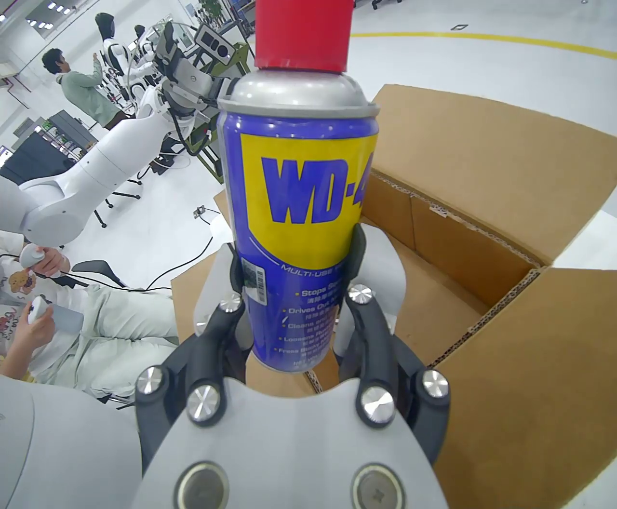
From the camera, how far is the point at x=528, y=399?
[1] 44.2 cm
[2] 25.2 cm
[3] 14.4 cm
3
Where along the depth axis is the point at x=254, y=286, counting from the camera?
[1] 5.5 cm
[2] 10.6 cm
2
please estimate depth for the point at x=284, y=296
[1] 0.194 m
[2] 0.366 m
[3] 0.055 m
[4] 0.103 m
4
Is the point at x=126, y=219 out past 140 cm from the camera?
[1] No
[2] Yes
2
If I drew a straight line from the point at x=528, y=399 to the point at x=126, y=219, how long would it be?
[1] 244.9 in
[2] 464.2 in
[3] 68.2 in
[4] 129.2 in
4
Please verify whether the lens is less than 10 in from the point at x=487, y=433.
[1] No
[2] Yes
2
